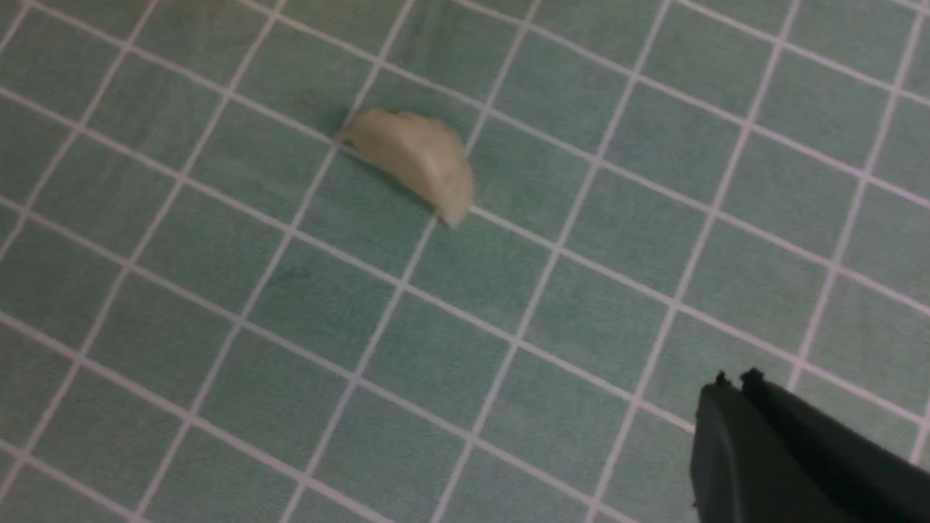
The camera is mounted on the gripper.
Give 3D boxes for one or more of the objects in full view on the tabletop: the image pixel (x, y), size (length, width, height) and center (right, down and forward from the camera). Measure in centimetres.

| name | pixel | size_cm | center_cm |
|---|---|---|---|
| beige wedge-shaped object | [426, 155] | [5.5, 2.7, 2.6] | [-1.8, -4.1, 25.1] |

